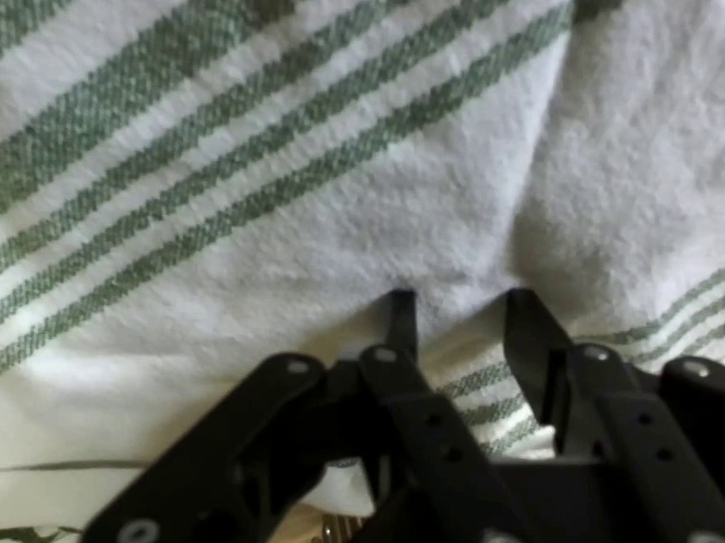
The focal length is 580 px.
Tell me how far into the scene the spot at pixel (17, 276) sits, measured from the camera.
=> About 14.9 cm
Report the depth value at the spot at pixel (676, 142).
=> About 13.4 cm
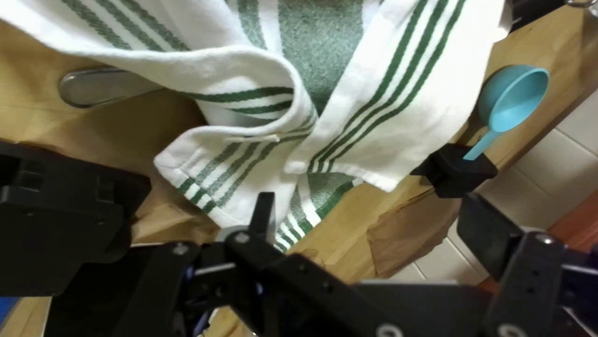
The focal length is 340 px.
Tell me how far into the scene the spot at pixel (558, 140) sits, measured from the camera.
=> About 54.7 cm
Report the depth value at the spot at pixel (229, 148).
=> About 23.3 cm
